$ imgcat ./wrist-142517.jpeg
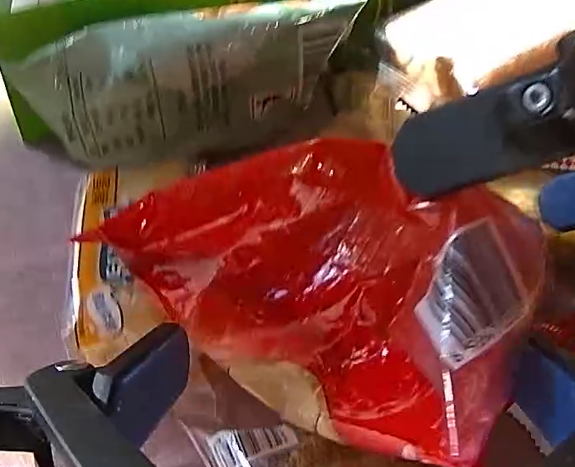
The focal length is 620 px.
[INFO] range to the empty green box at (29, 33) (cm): 24
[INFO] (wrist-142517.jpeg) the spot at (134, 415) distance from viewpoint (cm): 11
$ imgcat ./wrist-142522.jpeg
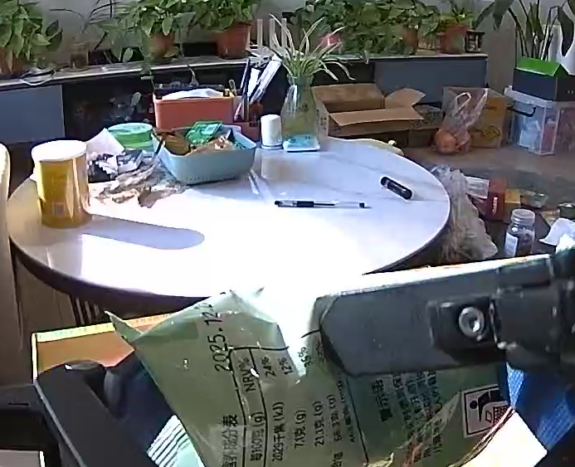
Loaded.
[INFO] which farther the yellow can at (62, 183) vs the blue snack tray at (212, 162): blue snack tray
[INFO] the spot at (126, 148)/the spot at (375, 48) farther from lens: spot at (375, 48)
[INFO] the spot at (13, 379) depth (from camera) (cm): 75
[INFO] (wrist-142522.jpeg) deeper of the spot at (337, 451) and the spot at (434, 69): spot at (434, 69)
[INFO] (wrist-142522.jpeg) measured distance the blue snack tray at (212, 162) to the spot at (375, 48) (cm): 187
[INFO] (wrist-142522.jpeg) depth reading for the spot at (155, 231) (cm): 91
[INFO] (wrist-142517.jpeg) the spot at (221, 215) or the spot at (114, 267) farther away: spot at (114, 267)
